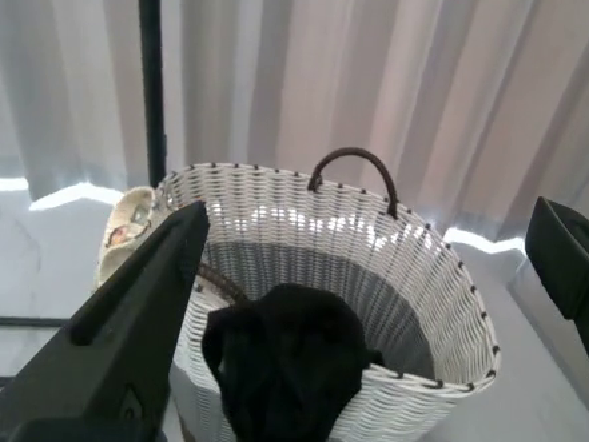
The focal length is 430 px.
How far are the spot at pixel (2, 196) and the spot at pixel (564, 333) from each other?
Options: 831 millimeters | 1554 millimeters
1554 millimeters
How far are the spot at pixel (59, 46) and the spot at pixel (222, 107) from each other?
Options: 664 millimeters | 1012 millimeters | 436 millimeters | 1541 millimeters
436 millimeters
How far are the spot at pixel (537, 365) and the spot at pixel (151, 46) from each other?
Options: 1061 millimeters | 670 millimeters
1061 millimeters
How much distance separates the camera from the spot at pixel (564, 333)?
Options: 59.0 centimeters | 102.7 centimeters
102.7 centimeters
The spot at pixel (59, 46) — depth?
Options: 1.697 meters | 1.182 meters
1.182 meters
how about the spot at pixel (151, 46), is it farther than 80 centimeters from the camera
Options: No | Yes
No
